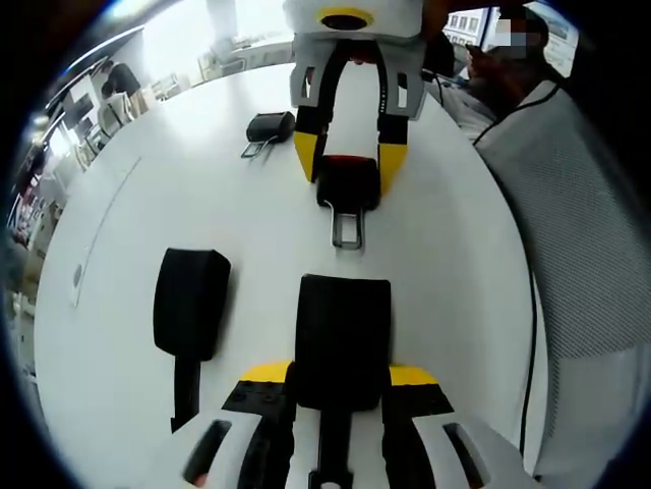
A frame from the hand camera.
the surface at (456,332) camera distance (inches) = 5
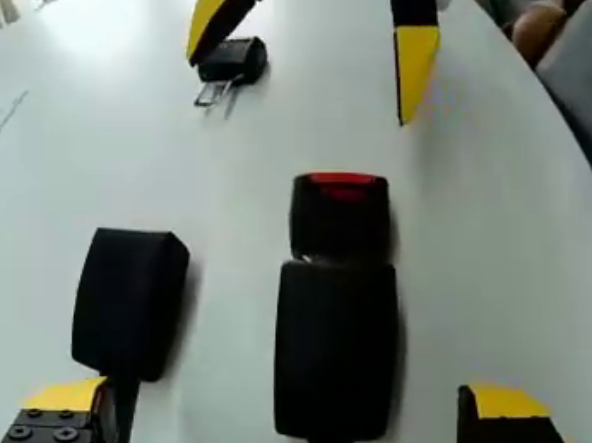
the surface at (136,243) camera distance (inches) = 6
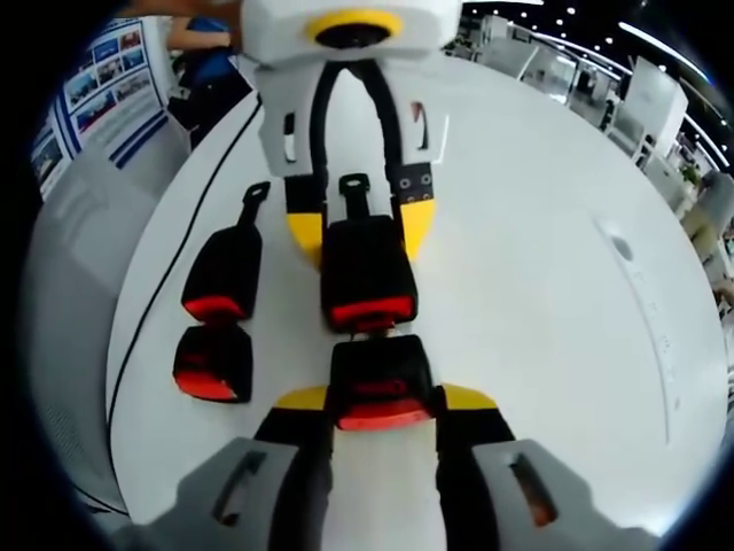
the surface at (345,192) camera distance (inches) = 8
